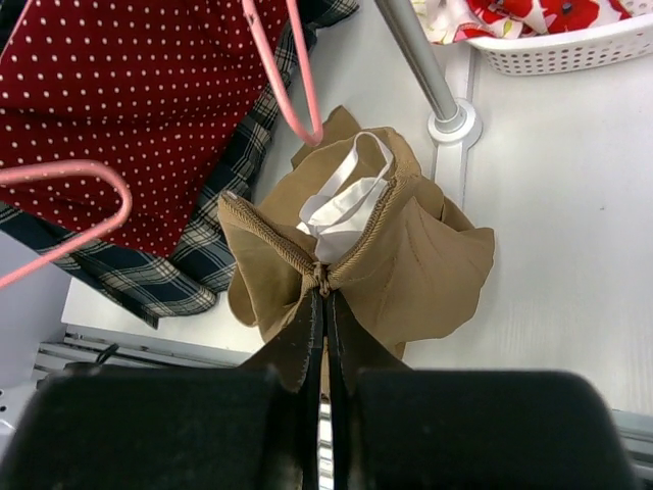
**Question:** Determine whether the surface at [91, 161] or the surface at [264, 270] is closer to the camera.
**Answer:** the surface at [264, 270]

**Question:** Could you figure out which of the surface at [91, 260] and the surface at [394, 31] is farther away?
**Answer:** the surface at [91, 260]

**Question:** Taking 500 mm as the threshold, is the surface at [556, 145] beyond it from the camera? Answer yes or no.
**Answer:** no

